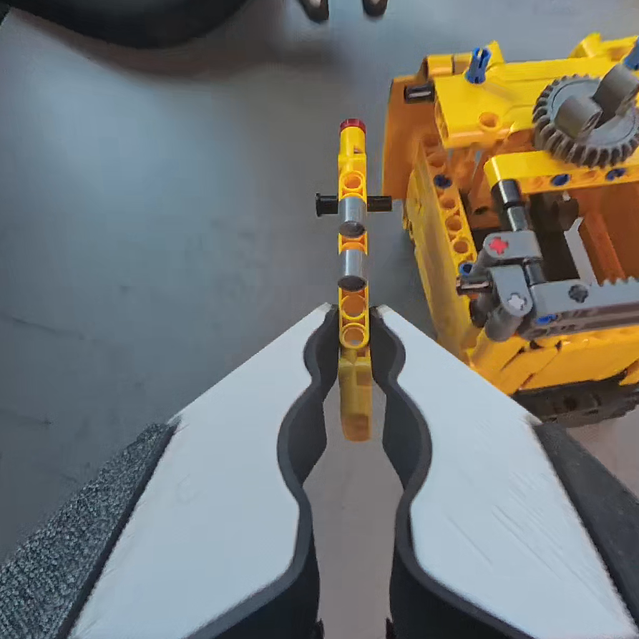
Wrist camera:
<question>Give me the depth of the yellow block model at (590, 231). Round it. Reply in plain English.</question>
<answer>From where the picture was taken, the yellow block model at (590, 231) is about 19 centimetres away.</answer>
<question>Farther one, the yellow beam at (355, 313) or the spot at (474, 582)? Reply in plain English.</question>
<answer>Between the yellow beam at (355, 313) and the spot at (474, 582), the greater distance from the camera belongs to the yellow beam at (355, 313).</answer>
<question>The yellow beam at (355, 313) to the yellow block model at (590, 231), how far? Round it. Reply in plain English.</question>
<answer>The estimated distance from the yellow block model at (590, 231) to the yellow beam at (355, 313) is 10 centimetres.</answer>
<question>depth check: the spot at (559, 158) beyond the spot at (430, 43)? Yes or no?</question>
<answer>No</answer>
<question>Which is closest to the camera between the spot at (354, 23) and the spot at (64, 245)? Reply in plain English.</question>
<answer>The spot at (354, 23) and the spot at (64, 245) differ in depth, and the closer of them is the spot at (64, 245).</answer>
